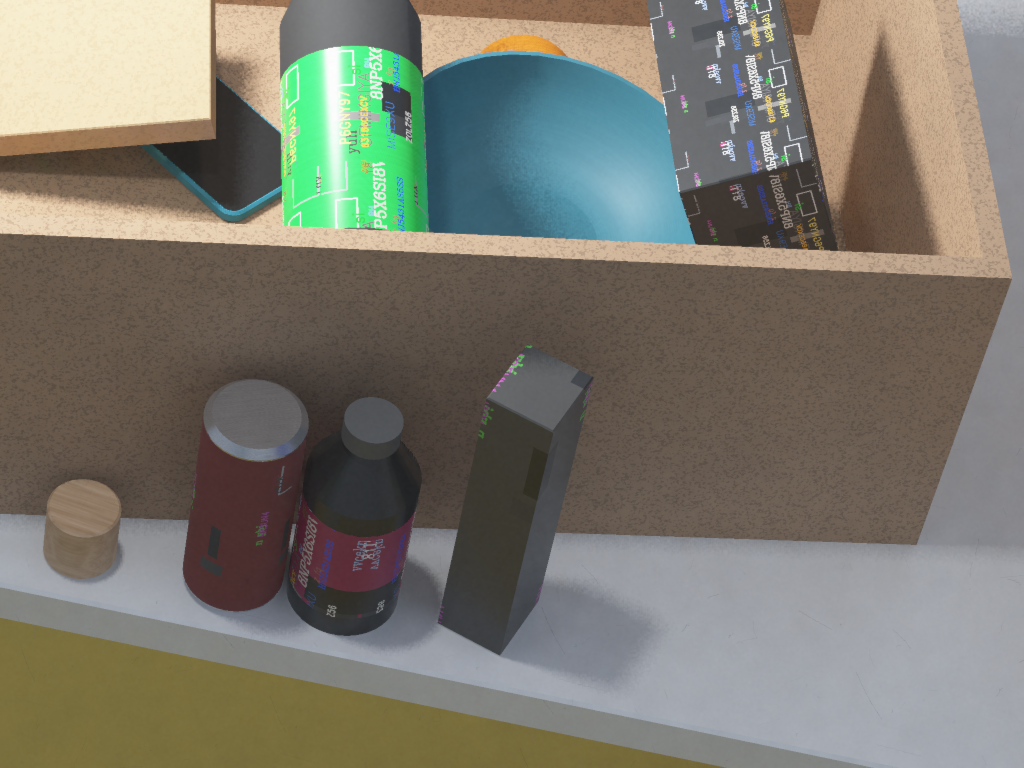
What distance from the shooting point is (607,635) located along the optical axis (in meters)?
2.129

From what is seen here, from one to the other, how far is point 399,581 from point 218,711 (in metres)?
1.110

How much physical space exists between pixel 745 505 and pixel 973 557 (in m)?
0.135

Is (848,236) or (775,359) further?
(848,236)

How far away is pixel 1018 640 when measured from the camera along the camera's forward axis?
7.109 ft

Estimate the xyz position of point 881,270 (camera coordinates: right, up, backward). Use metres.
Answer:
(0.186, 0.057, -2.024)

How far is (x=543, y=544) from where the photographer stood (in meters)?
2.077

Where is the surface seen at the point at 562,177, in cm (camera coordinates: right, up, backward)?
(2.8, 11.5, -225.3)

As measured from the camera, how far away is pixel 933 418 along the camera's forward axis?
6.942 ft

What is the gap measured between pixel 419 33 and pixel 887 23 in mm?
282

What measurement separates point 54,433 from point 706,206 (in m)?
0.356

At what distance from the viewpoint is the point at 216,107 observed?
2.320 metres

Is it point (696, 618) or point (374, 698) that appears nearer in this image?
point (696, 618)

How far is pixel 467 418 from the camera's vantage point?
2089 mm

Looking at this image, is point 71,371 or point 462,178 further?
point 462,178

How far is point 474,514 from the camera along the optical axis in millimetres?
2042

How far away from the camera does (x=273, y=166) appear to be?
229.7 cm
